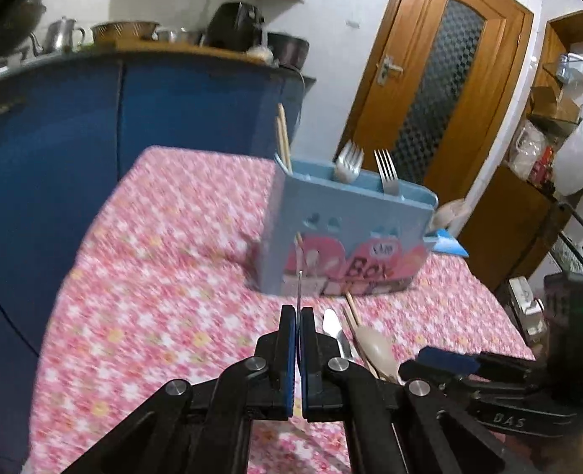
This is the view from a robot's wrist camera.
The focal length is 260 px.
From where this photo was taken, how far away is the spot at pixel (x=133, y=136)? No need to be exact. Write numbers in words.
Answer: eighteen inches
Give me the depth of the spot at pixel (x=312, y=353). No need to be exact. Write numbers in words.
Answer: three inches
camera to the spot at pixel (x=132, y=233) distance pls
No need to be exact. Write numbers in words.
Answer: nine inches
